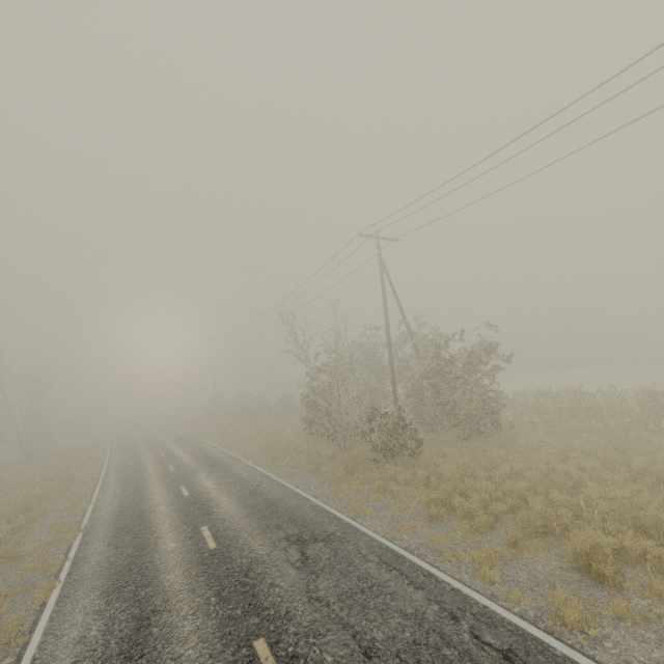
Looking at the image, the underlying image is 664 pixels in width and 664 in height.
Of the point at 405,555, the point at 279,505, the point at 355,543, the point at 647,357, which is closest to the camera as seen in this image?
the point at 405,555

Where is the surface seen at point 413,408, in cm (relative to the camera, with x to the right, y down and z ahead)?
(462, 433, 1884)

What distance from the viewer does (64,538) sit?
12.0m

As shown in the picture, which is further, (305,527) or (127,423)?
(127,423)

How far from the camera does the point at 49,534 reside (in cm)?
1284

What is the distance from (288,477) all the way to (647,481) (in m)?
12.7

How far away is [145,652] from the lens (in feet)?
19.2

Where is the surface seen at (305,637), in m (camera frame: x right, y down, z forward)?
(-0.45, 5.16, 5.61)

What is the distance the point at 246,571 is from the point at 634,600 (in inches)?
299

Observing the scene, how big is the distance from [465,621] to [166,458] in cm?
2266

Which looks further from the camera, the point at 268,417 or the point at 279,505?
the point at 268,417

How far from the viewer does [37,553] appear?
11.0m

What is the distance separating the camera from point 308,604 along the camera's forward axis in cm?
641

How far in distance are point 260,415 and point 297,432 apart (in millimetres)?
17750

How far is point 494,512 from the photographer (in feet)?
29.4

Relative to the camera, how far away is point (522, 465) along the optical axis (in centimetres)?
1153

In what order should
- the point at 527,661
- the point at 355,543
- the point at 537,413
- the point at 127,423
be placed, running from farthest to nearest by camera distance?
the point at 127,423, the point at 537,413, the point at 355,543, the point at 527,661

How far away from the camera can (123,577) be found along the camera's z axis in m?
8.47

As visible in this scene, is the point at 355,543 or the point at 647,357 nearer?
the point at 355,543

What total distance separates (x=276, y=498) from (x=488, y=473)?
7.75 metres

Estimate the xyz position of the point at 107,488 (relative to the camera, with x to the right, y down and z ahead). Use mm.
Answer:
(-12041, 8370, 17797)
